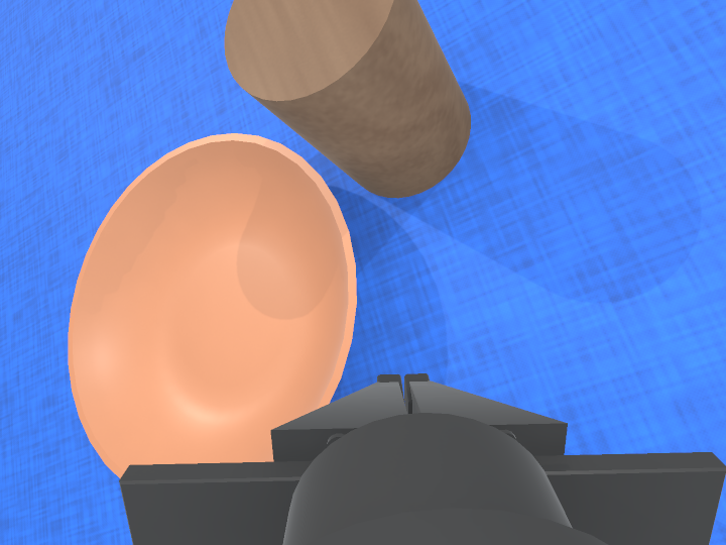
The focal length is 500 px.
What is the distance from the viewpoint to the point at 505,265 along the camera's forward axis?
0.167 meters

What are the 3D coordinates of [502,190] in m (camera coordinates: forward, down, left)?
(0.172, -0.028, -0.048)

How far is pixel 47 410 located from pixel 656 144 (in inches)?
11.22

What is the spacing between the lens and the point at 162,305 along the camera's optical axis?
0.224 metres

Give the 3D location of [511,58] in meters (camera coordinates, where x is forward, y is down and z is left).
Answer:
(0.181, -0.077, -0.053)

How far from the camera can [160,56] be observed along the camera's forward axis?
0.267 metres

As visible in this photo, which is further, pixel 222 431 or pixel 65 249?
pixel 65 249

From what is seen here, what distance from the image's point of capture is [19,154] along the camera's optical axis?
307mm

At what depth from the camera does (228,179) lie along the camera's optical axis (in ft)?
0.687

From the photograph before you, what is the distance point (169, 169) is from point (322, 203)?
3.08 inches

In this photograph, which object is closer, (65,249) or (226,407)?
(226,407)

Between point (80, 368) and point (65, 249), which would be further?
point (65, 249)

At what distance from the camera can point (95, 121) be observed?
28.1 centimetres

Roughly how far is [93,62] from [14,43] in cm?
9.3

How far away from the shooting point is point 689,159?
0.150 m

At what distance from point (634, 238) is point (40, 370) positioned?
0.276 meters

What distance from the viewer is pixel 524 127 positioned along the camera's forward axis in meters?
0.173
